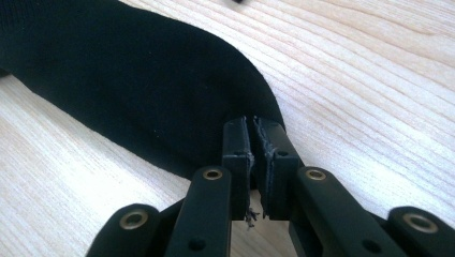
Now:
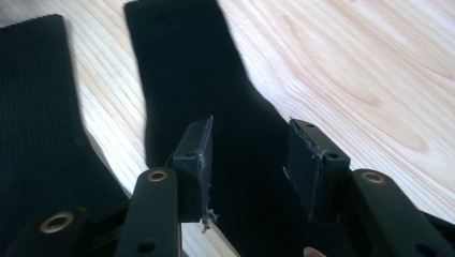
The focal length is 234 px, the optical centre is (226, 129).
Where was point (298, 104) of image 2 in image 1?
out of view
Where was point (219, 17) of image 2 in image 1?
out of view
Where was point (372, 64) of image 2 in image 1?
out of view
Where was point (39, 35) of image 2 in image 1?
out of view
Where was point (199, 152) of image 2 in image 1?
on the gripper
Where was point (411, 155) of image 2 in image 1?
out of view
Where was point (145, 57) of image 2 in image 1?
out of view
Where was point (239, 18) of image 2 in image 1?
out of view
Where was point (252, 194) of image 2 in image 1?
out of view
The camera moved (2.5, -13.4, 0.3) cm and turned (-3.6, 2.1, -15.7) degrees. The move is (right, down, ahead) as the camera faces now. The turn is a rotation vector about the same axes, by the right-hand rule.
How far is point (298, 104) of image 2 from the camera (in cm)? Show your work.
Same point in image 1: out of view, so can't triangulate
Depth by eye ≈ 16.5 cm
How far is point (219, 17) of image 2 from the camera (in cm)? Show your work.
Same point in image 1: out of view, so can't triangulate
Depth by eye ≈ 18.4 cm
